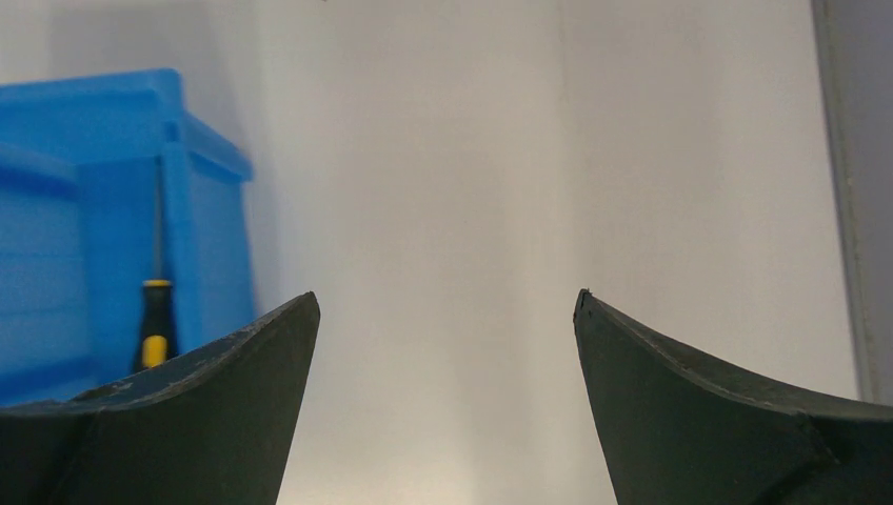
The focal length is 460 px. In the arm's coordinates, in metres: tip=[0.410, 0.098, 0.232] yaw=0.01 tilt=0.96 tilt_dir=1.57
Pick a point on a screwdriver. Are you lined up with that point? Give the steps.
Screwdriver: at (156, 349)
Going straight down, the gripper lands at: (443, 291)
Error right in the picture ≈ -0.207 m
Error up in the picture ≈ -0.042 m
Picture right, in the arm's axes = (cos(yaw), sin(yaw)) = (cos(0.01), sin(0.01)) = (1.000, 0.010)
Picture up, in the arm's axes = (-sin(yaw), cos(yaw)) = (-0.010, 1.000)
Move = error right × picture right + error up × picture up = -0.207 × (1.000, 0.010) + (-0.042) × (-0.010, 1.000) = (-0.207, -0.044) m
Goal = tip + move = (0.410, 0.098) + (-0.207, -0.044) = (0.203, 0.054) m
Length of the move = √((-0.207)² + (-0.044)²) = 0.212 m
Lined up (within 0.02 m)? 0.212 ≥ 0.02, so no
